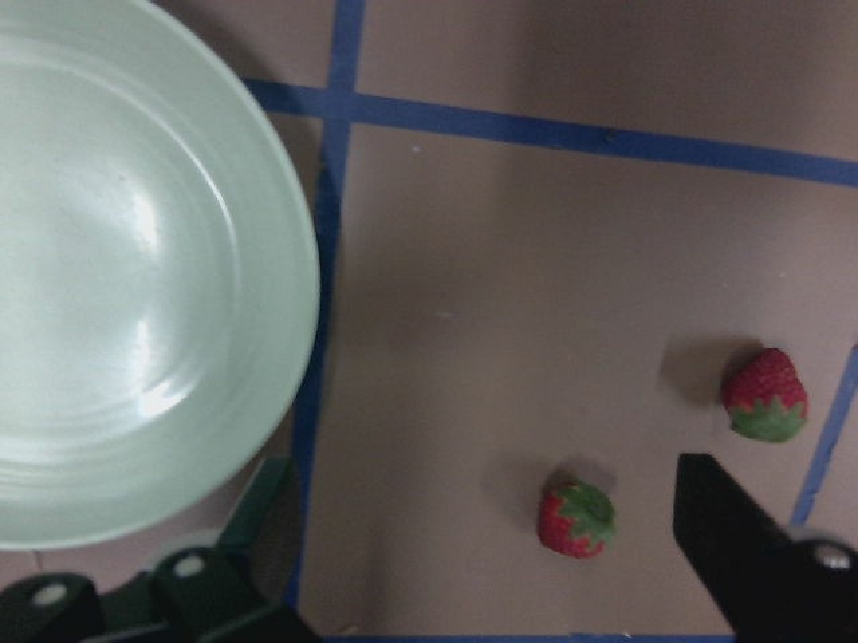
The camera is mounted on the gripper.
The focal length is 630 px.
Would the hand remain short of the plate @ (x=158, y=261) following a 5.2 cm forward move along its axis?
Yes

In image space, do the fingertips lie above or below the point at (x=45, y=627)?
In the camera image, the fingertips are above the point at (x=45, y=627).

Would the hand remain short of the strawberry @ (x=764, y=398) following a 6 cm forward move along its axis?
Yes

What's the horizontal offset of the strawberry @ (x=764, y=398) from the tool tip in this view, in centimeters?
Just about 11.9 cm right.

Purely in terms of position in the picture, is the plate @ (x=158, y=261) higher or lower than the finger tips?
The plate @ (x=158, y=261) is higher in the picture.

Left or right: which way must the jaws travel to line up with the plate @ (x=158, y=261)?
Going by the photo, left.

